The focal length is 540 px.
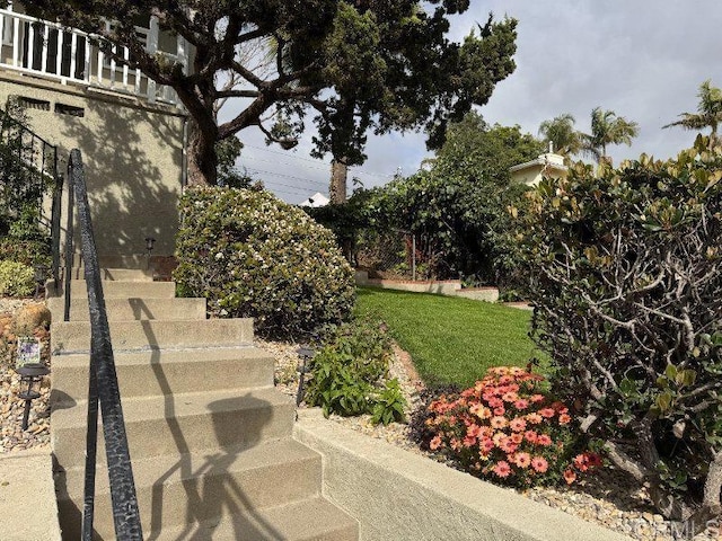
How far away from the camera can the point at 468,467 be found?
2.63 meters

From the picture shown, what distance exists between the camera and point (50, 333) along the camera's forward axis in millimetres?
3395

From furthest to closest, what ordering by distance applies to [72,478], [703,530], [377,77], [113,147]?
[113,147], [377,77], [72,478], [703,530]

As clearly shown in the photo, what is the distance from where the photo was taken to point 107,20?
645cm

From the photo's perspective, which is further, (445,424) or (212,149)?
(212,149)

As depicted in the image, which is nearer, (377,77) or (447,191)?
(377,77)

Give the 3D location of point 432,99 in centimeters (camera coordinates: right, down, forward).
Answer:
(109, -261, 828)

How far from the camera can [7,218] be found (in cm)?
581

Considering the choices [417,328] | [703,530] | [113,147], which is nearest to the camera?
[703,530]

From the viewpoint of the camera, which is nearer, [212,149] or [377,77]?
[377,77]

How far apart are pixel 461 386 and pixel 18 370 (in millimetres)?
2694

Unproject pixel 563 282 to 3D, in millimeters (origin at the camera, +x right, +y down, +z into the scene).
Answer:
(886, 52, 2377)

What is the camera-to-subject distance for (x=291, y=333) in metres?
4.57

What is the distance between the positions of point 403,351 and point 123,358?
7.72ft

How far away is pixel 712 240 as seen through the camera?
2.16 meters

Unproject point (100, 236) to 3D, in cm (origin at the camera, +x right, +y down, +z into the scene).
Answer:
(-373, -49, 779)

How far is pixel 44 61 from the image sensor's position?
25.2ft

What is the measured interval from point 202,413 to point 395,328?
2.66 meters

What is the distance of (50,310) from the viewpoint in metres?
3.66

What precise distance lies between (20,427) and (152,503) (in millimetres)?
855

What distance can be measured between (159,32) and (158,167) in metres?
2.84

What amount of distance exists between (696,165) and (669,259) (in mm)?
419

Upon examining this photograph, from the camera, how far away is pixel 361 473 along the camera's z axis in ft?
8.60
